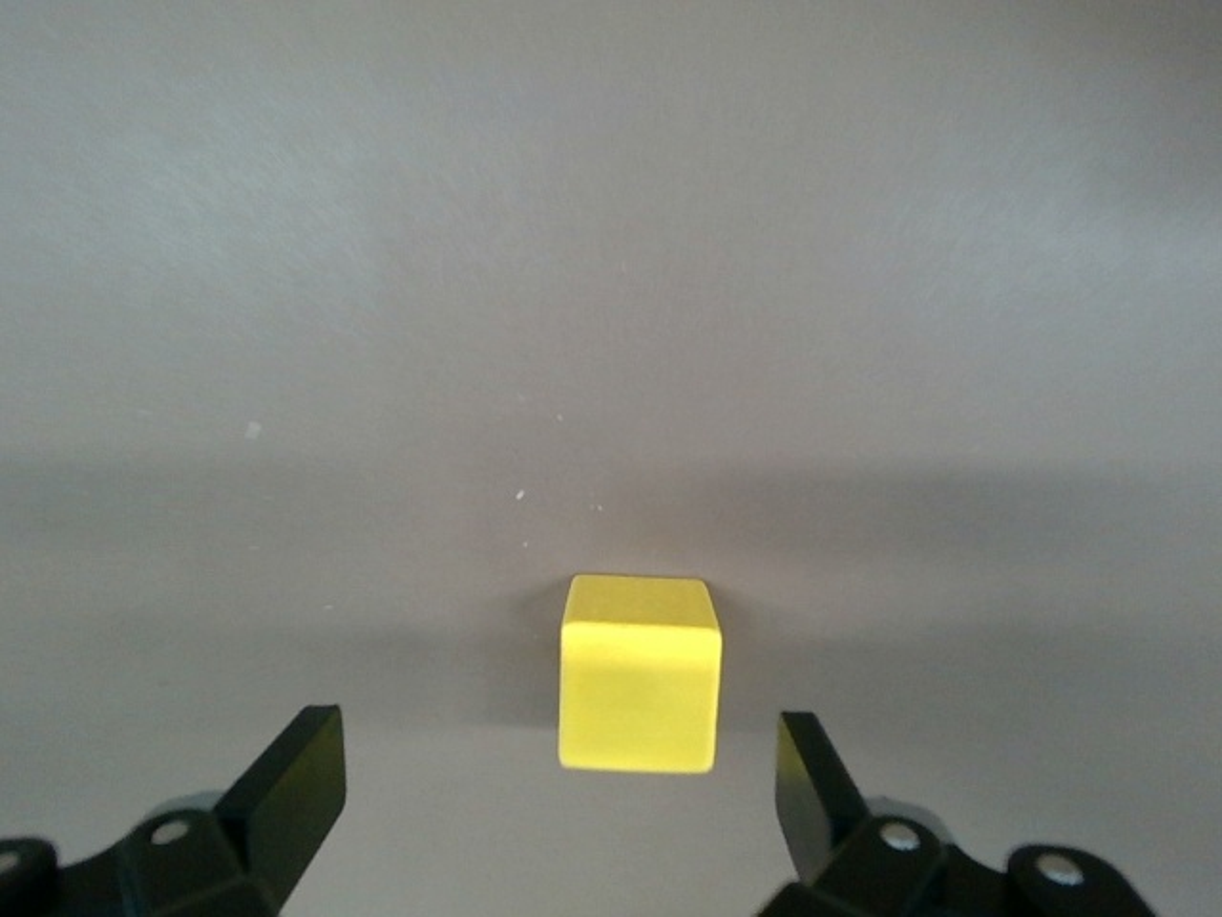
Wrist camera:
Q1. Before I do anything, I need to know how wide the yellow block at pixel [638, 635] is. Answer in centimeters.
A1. 4.6 cm

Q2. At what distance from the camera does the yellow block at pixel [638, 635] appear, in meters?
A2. 0.221 m

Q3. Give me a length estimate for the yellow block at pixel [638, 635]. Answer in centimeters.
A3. 6.5 cm

